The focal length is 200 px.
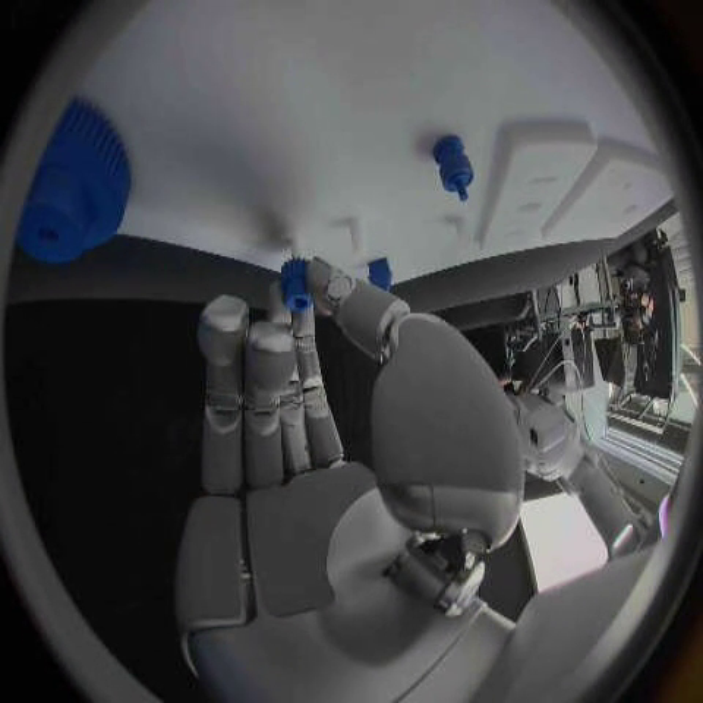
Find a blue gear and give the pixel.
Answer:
(73,182)

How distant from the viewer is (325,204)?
3.65 inches

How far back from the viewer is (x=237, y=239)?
10.2 cm

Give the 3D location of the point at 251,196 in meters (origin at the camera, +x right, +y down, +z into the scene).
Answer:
(-0.044, -0.057, 0.075)

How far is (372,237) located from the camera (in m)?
0.134

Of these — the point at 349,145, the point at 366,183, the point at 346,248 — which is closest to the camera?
the point at 349,145

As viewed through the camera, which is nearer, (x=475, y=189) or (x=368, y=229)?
(x=475, y=189)

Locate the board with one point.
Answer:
(293, 103)

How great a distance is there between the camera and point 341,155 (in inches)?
2.59

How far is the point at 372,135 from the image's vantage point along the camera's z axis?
0.058 meters

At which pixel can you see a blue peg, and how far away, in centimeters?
[456, 160], 5.8 centimeters

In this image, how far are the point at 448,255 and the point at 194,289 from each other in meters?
0.259

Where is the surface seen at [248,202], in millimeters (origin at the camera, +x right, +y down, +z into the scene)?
(-47, -57, 78)

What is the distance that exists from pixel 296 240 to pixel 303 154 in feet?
0.197

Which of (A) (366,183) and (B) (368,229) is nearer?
(A) (366,183)

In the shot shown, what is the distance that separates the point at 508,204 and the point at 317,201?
0.379 feet

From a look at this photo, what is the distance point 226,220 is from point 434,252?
0.170 meters

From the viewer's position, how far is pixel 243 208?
81mm

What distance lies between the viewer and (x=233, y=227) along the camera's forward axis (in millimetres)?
91

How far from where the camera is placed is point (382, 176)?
7.9 cm
